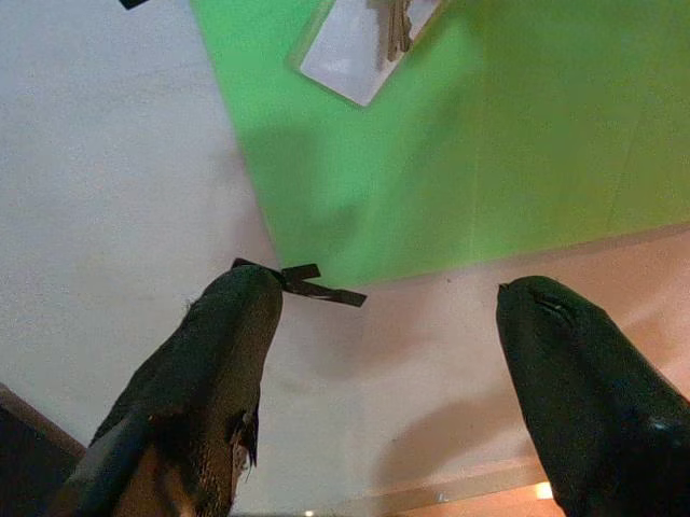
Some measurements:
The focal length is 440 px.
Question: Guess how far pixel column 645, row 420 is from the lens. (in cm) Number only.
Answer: 5.8

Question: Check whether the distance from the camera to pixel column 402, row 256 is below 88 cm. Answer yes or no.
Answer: Yes

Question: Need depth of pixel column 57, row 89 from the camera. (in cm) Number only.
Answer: 25.2

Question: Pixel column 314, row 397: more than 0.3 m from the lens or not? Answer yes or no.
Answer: Yes

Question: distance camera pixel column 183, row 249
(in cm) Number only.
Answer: 33.7

